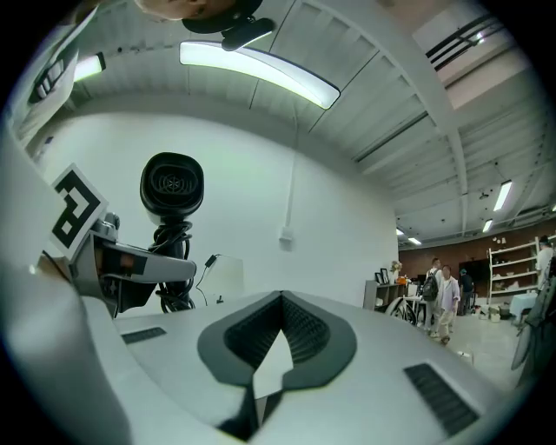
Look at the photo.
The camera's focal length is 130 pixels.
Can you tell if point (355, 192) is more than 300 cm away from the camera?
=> No.
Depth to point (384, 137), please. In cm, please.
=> Estimated at 109.1 cm.
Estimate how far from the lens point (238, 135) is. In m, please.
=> Roughly 0.946 m from the viewpoint.
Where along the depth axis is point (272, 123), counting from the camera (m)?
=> I'd say 1.117 m.
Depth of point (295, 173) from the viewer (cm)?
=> 109.0 cm.
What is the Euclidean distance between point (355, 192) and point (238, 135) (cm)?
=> Somewhere around 137.3 cm.
